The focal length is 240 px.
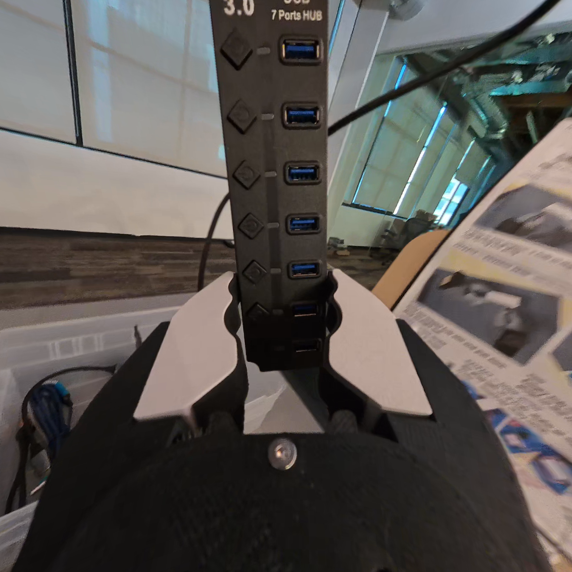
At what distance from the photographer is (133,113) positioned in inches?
80.39

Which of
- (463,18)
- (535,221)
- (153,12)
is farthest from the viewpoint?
(463,18)

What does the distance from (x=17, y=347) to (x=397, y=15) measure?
3709mm

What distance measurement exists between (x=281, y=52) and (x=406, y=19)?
358.3 cm

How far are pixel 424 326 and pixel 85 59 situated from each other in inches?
109.19

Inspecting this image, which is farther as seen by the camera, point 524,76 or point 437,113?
point 437,113

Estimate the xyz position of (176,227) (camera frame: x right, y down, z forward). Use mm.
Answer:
(-1210, -647, 2652)

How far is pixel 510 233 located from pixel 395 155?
16.080 feet

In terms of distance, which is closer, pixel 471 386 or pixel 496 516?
pixel 496 516

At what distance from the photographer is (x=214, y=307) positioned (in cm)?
9.8

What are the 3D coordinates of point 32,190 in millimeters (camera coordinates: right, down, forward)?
(-1986, -751, 1881)

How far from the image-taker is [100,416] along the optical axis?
0.061m

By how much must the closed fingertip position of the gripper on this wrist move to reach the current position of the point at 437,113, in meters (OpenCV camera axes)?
(2.718, -3.094, 4.158)

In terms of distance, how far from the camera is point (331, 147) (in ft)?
9.883

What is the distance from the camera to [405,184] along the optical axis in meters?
4.893

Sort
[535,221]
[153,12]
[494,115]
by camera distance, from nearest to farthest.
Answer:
[535,221] < [153,12] < [494,115]

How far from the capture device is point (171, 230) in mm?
2637

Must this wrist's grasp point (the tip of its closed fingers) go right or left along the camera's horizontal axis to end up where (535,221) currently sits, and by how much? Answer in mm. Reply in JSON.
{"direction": "right", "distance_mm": 287}

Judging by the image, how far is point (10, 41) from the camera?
5.057 feet

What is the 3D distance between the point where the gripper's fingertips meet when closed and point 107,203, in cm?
272.2

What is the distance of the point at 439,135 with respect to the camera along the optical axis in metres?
4.699

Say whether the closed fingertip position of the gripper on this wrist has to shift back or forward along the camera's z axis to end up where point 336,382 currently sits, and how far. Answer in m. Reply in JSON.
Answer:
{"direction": "back", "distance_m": 0.075}

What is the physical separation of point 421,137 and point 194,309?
5.715 m

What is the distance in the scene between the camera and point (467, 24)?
2.005 meters

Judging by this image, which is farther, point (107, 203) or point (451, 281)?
point (107, 203)

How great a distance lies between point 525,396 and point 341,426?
300 millimetres

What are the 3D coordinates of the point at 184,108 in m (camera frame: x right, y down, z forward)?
(-0.941, -1.649, 2.227)
